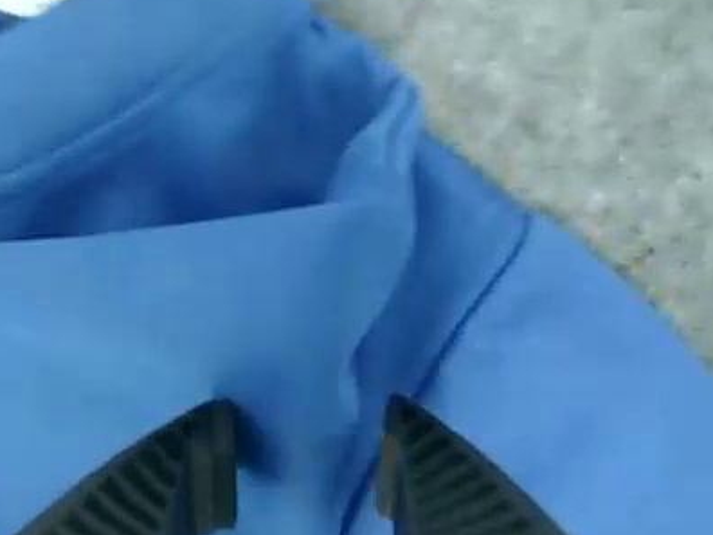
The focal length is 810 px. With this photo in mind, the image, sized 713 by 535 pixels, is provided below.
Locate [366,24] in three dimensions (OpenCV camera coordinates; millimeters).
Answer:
(2, -42, 143)

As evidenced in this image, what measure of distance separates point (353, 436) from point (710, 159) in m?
0.078

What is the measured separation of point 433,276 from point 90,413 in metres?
0.059

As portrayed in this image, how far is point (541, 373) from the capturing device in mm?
135

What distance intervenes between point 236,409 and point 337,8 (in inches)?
2.80

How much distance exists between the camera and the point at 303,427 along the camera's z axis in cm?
12.5

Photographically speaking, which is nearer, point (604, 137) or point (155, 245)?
point (155, 245)

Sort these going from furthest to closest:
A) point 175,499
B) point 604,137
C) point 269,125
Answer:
point 604,137
point 269,125
point 175,499

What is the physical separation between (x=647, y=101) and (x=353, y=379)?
0.071 metres

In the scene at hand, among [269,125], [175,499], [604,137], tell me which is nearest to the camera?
[175,499]

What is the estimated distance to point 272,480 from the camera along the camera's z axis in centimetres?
12.8

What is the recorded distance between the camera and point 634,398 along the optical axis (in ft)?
0.462

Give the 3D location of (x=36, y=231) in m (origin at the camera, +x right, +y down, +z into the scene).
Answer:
(-0.050, -0.006, 0.125)

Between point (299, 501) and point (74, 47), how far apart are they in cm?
8.0

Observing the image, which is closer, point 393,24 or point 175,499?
point 175,499

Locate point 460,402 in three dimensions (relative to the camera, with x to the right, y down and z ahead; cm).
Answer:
(1.7, 2.2, 13.2)

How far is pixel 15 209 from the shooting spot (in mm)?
123

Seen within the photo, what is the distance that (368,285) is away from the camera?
4.74 inches

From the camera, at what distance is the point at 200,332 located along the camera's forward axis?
0.402 feet

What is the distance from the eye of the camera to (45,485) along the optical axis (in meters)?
0.129

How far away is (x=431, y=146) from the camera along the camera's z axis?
0.132 metres

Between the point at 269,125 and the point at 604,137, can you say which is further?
the point at 604,137

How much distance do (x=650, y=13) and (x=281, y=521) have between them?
0.346ft
